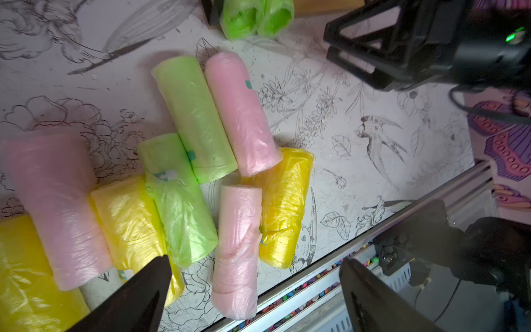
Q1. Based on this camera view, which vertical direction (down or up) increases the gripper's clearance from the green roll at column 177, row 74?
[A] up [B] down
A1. [B]

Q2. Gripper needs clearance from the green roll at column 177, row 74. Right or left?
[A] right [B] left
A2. [A]

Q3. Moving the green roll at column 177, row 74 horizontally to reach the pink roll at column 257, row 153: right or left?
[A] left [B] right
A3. [B]

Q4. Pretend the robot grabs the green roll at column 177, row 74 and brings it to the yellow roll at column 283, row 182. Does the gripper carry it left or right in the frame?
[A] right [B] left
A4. [A]

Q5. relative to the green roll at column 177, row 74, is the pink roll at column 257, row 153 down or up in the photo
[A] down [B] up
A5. [A]

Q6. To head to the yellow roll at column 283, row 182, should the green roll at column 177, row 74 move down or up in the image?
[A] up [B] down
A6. [B]

